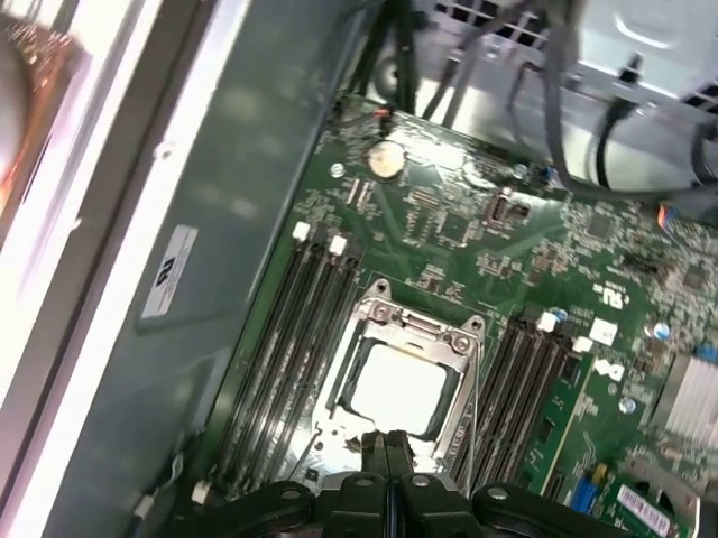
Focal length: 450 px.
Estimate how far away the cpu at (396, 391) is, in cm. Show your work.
Actual span ~ 4.4 cm
Edges: (358, 377), (435, 407)
Apparent span = sqrt((435 - 358)**2 + (407 - 377)**2) = 83 px
Distance = focal length * actual span / apparent span = 450 * 4.4 / 83 = 23.9 cm
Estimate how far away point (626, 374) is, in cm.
24.1
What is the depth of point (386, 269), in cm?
24.6
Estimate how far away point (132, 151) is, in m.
0.097
